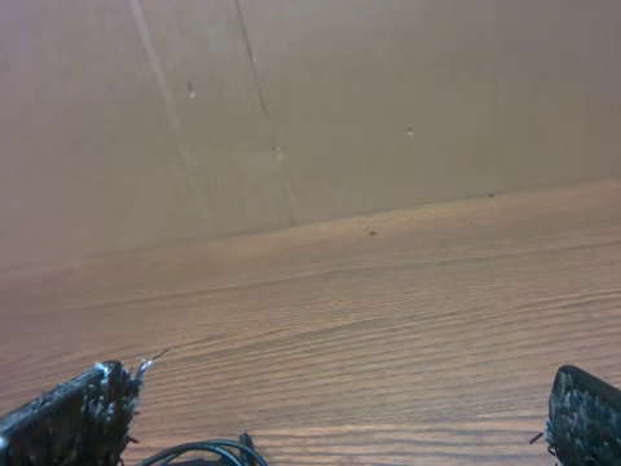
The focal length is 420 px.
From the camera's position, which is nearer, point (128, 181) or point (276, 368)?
point (276, 368)

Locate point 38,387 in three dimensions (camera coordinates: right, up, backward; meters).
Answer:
(-0.274, -0.157, -0.450)

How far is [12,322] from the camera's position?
1.973ft

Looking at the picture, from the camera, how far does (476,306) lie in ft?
1.26

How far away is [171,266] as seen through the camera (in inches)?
25.18

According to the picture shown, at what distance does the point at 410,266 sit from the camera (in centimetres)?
47.5

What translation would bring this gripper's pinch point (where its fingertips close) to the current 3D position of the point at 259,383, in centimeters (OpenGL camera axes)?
(-5.2, -9.6, -27.5)

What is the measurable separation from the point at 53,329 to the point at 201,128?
0.33 meters

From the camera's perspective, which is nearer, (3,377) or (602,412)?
(602,412)

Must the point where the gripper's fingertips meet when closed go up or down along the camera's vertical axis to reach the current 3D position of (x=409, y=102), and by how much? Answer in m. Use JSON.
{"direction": "up", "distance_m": 0.210}

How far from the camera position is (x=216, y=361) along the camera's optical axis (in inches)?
16.21

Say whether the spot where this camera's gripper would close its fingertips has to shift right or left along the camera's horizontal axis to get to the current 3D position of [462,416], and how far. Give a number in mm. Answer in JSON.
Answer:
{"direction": "right", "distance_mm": 99}

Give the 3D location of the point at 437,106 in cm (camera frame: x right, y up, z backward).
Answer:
(17.3, 17.1, -55.3)

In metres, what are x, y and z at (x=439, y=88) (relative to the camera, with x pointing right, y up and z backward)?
(0.172, 0.192, -0.543)

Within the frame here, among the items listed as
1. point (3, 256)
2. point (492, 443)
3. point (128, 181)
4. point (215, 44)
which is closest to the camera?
point (492, 443)

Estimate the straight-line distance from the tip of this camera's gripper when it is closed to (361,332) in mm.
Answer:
309

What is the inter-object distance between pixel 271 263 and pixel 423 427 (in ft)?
1.06

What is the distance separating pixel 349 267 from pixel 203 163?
0.956 feet

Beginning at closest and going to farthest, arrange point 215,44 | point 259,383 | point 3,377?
point 259,383 → point 3,377 → point 215,44

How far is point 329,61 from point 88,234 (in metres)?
0.49

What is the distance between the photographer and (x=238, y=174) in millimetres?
647

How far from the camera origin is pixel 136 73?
0.61 metres

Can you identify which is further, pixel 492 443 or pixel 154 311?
pixel 154 311

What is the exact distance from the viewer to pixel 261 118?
60.4 centimetres

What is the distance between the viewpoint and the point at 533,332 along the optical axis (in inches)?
13.24

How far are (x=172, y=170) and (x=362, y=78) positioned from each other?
0.32 metres

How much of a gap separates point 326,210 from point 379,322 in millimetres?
278
